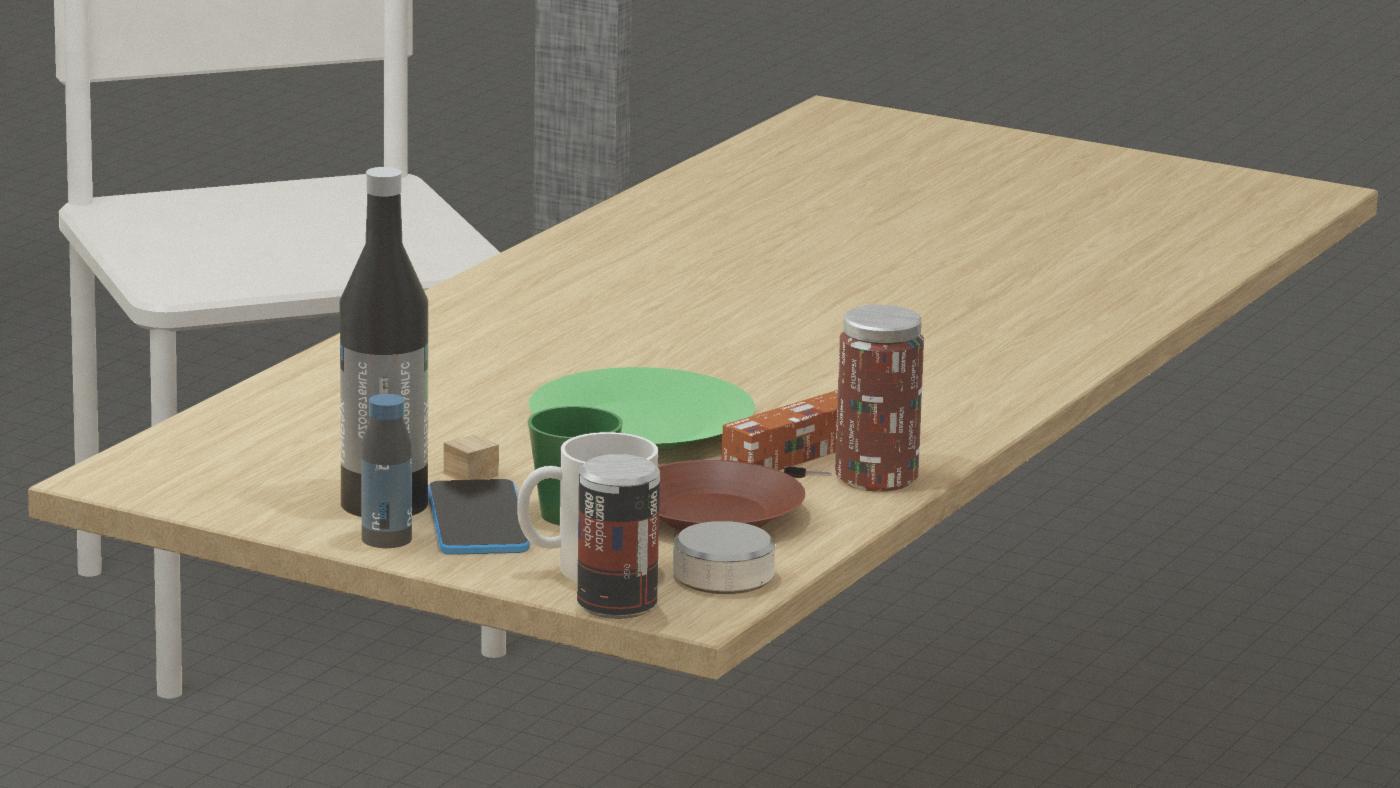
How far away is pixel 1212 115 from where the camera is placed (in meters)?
7.329

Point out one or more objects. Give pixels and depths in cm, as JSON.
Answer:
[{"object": "phone", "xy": [476, 516], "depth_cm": 387.2}, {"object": "bottle", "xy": [383, 340], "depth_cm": 382.9}]

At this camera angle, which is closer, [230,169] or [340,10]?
[340,10]

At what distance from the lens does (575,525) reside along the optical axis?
3.743m

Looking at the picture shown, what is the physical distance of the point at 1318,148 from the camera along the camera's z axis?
7.163m

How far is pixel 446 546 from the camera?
149.89 inches

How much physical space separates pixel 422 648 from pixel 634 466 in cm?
152.9

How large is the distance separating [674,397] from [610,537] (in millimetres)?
531

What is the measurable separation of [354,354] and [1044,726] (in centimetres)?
139.2

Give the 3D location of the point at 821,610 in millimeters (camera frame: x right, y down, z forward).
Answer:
(143, 254, 5294)

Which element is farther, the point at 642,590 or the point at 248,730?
the point at 248,730

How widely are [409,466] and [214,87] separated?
142.95 inches

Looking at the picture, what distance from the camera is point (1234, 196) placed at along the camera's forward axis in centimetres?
484.0

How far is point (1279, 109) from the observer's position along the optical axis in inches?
290.22

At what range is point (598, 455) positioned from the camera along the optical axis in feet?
12.444

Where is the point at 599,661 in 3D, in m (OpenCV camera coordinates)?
(-0.115, 0.305, 5.135)

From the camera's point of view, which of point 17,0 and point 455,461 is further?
point 17,0

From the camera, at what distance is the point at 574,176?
241.69 inches
